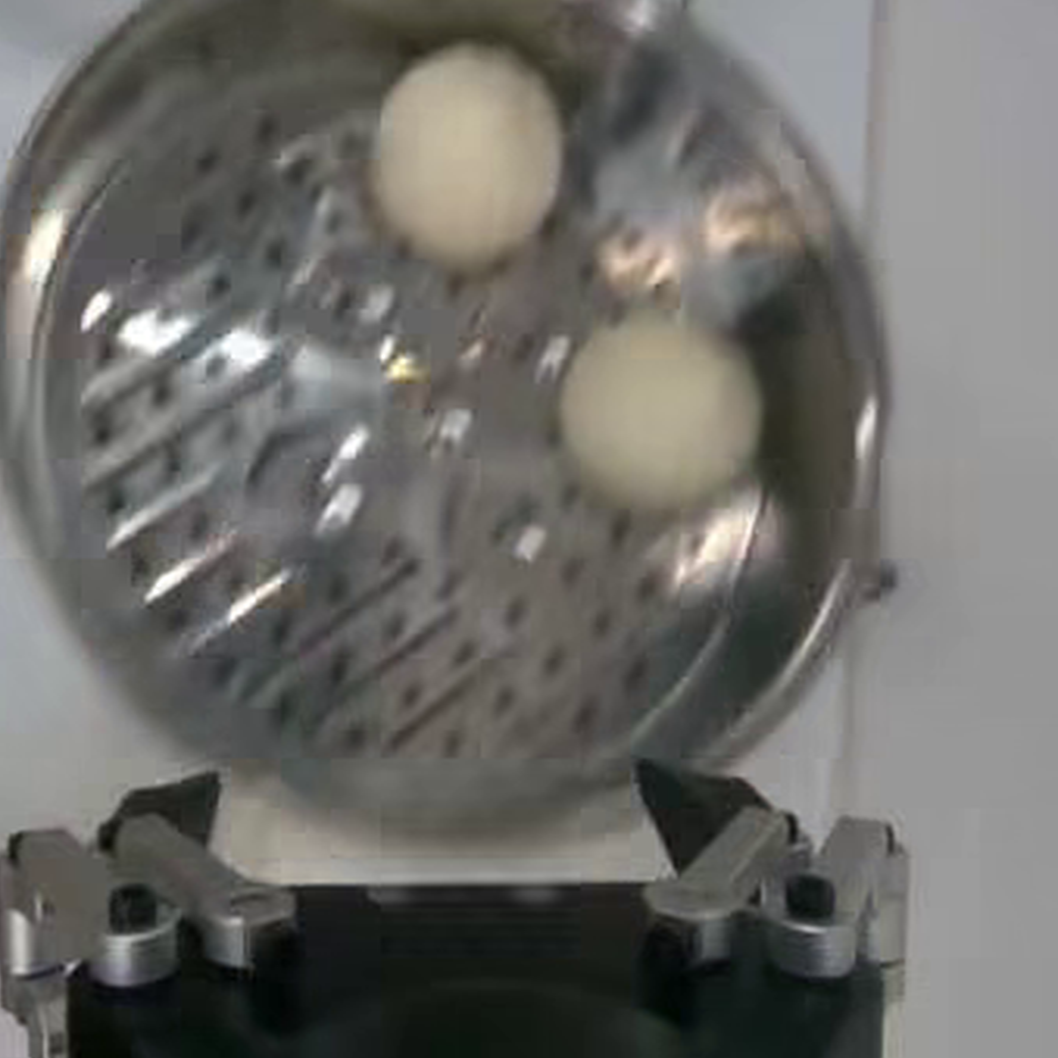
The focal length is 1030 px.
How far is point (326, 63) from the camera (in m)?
0.39
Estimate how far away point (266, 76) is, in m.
0.38
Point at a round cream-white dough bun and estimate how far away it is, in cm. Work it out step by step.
Location: (466, 135)
Endpoints: (459, 269), (475, 45)
Apparent size = √((475 − 459)² + (269 − 45)²) = 225 px
Actual size ≈ 8.0 cm
Distance from the camera = focal length × actual size / apparent size = 1030 × 8.0 / 225 = 36.6 cm
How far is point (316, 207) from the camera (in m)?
0.39
